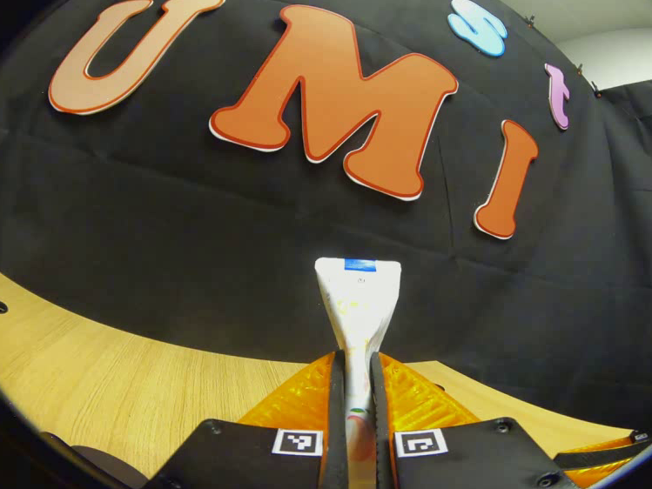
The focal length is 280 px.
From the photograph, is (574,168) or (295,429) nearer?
(295,429)

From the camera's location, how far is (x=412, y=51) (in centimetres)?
38.4

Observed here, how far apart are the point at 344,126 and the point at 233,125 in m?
0.168

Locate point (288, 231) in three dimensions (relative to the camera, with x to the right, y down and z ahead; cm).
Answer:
(-5.8, -2.2, 42.2)

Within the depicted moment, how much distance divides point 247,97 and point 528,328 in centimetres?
86.3

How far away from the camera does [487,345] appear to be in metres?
0.615

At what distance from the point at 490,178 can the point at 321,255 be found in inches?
15.68

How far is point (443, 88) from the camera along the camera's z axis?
16.39 inches

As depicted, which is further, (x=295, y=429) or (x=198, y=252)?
(x=198, y=252)

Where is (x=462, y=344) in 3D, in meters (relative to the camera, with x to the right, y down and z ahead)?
(0.333, 0.289, 0.595)

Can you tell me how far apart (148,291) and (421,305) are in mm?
510

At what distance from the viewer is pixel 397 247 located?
1.579 ft

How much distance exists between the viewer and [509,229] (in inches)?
21.59

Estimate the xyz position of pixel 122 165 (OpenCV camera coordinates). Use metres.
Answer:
(-0.313, -0.128, 0.323)

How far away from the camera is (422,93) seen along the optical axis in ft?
1.341

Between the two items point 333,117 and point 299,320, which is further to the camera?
point 299,320

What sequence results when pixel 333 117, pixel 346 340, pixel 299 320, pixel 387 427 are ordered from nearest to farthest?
pixel 387 427
pixel 346 340
pixel 333 117
pixel 299 320

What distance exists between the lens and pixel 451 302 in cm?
54.8

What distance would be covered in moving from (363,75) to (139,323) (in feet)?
1.998

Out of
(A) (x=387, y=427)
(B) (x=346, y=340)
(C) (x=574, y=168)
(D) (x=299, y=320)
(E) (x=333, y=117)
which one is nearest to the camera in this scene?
(A) (x=387, y=427)

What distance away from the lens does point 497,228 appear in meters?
0.535

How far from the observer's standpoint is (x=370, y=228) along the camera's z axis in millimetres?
456

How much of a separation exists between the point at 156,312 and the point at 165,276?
8.1cm
